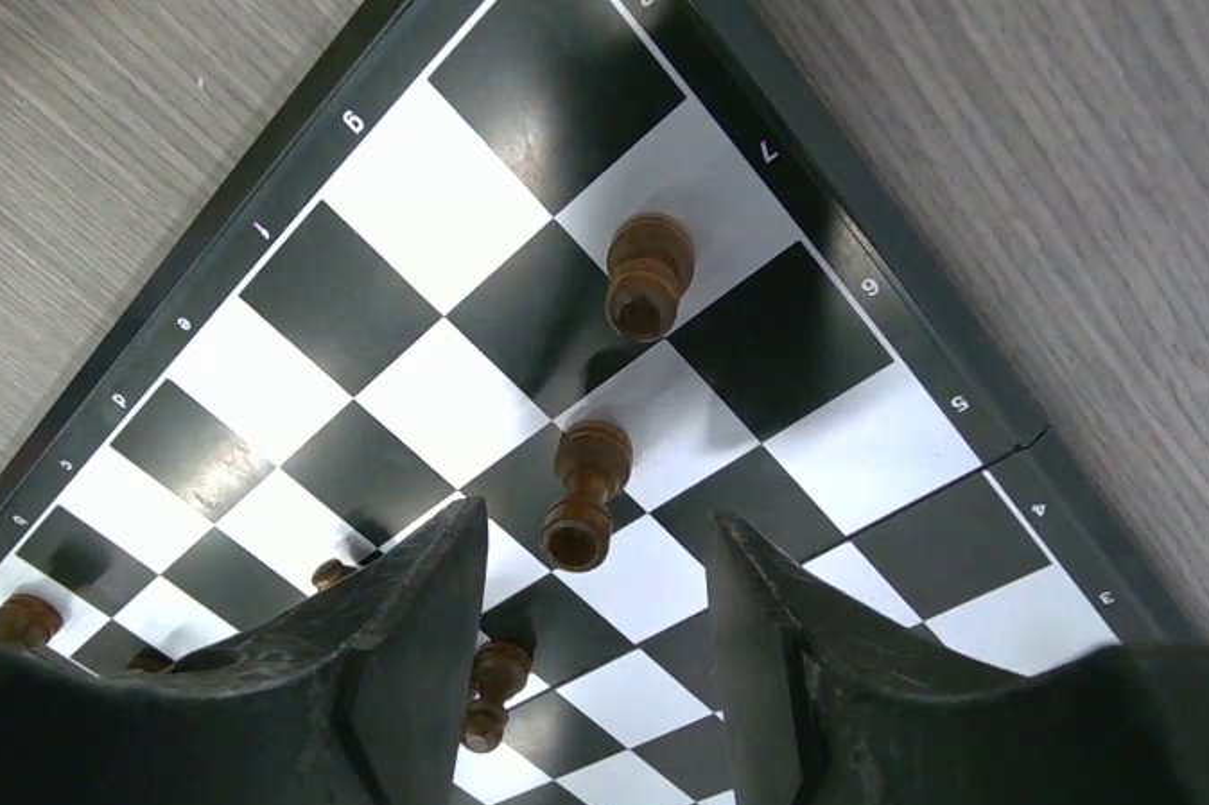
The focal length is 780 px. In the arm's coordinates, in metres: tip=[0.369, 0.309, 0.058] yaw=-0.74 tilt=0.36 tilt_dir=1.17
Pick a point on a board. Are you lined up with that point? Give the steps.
Board: pixel (352, 363)
Spot straight below the gripper: (591, 520)
Error right in the image ≈ -0.055 m
Error up in the image ≈ 0.017 m
Image right, in the arm's axes = (cos(yaw), sin(yaw)) = (cos(-0.74), sin(-0.74)) = (0.738, -0.674)
Image up, in the arm's axes = (-sin(yaw), cos(yaw)) = (0.674, 0.738)
Move = error right × image right + error up × image up = -0.055 × (0.738, -0.674) + 0.017 × (0.674, 0.738) = (-0.029, 0.050) m
Goal = tip + move = (0.369, 0.309) + (-0.029, 0.050) = (0.340, 0.359) m
Distance to move = √((-0.029)² + 0.050²) = 0.058 m
Lined up (within 0.02 m)? 0.058 ≥ 0.02, so no
